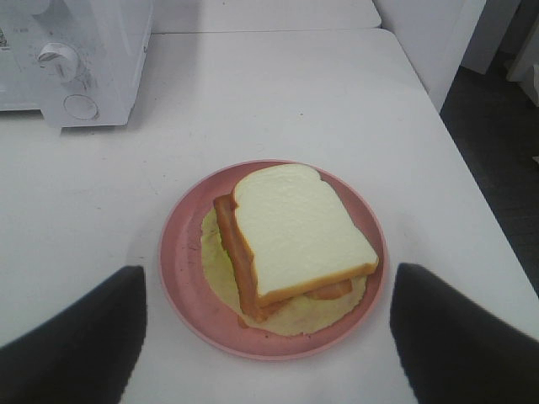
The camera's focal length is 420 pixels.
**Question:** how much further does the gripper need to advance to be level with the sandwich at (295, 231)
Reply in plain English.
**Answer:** The gripper's remaining advance to be level with the sandwich at (295, 231) is 23.2 cm.

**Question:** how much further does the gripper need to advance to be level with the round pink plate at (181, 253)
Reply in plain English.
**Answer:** The gripper's remaining advance to be level with the round pink plate at (181, 253) is 25.6 cm.

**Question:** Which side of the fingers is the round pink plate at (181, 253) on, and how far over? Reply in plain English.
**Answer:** Lining my fingers up with the round pink plate at (181, 253) takes a sideways move of 8.0 cm to the left.

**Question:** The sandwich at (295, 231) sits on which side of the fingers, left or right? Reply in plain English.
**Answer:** Relative to the gripper, the sandwich at (295, 231) is on the right.

